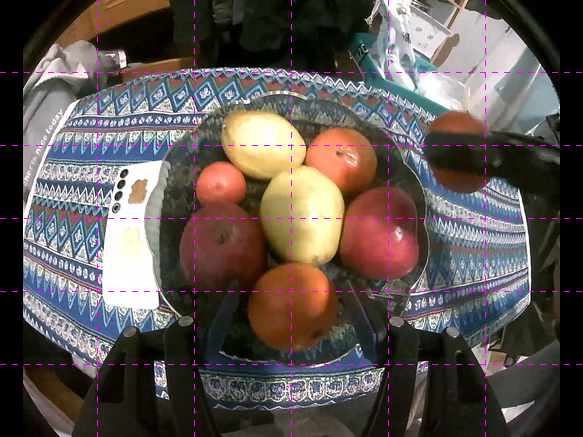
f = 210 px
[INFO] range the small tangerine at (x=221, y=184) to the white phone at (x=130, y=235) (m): 0.11
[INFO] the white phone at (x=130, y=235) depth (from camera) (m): 0.16
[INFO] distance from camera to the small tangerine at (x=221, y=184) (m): 0.16
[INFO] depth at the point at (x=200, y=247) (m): 0.13
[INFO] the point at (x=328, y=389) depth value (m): 0.14
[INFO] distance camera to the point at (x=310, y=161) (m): 0.18
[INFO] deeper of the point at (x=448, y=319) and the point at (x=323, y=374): point at (x=448, y=319)
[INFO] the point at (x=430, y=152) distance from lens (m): 0.08
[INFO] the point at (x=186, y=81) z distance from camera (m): 0.21
